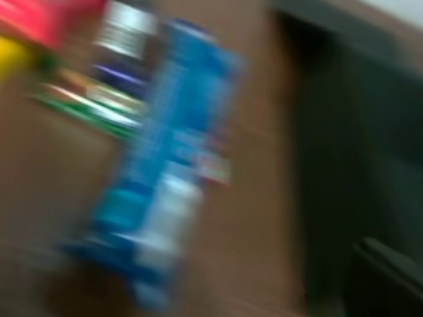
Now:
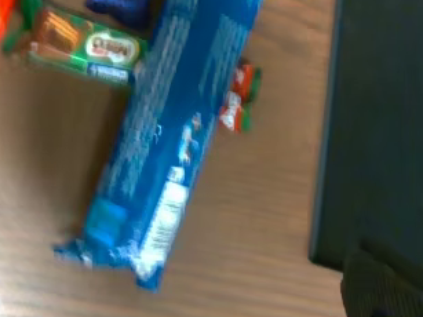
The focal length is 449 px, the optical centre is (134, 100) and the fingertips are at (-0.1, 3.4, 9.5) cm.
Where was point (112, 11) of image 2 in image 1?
[113, 81]
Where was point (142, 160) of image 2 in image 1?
[155, 155]
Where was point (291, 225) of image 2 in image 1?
[276, 280]
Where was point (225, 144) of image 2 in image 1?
[214, 197]
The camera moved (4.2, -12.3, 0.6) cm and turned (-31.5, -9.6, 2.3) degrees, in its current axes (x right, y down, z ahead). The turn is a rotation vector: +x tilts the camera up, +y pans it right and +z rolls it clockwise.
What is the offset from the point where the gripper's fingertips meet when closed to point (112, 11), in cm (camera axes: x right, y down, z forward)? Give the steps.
Match in image 1: (113, 81)
Lens distortion: small
Corrected for the turn = (113, 81) rotated by (31.5, 9.6, -2.3) degrees = (187, -204)
Parallax in y = -204 - 11 = -215 px
Pixels from centre = -204 - 100 = -304 px
Depth = (focal length * move down - pixels from centre * move ahead) / parallax = (449 * (-12.3) - (-304) * 0.6) / (-215) = (-5522.7 - (-182.4)) / (-215) = -5340.3 / (-215) = 24.8 cm
Right of the camera = (x - centre x) * depth / focal length = (112 - 134) * 24.8 / 449 = -1.2 cm
Down from the camera = (y - centre y) * depth / focal length = (11 - 100) * 24.8 / 449 = -4.9 cm
From the fingertips = (right, down, depth) - fingertips = (-1.2, -4.9, 24.8) - (-0.1, 3.4, 9.5) = (-1.1, -8.3, 15.3) cm
Between the fingers? no
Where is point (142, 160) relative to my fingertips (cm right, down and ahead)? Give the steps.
Match in image 1: (155, 155)
Lens distortion: small
Corrected for the turn = (155, 155) rotated by (31.5, 9.6, -2.3) degrees = (236, -110)
Parallax in y = -110 - 160 = -270 px
Pixels from centre = -110 - 100 = -210 px
Depth = (focal length * move down - pixels from centre * move ahead) / parallax = (449 * (-12.3) - (-210) * 0.6) / (-270) = (-5522.7 - (-126)) / (-270) = -5396.7 / (-270) = 20.0 cm
Right of the camera = (x - centre x) * depth / focal length = (142 - 134) * 20.0 / 449 = 0.4 cm
Down from the camera = (y - centre y) * depth / focal length = (160 - 100) * 20.0 / 449 = 2.7 cm
From the fingertips = (right, down, depth) - fingertips = (0.4, 2.7, 20.0) - (-0.1, 3.4, 9.5) = (0.5, -0.7, 10.5) cm
Between the fingers? no
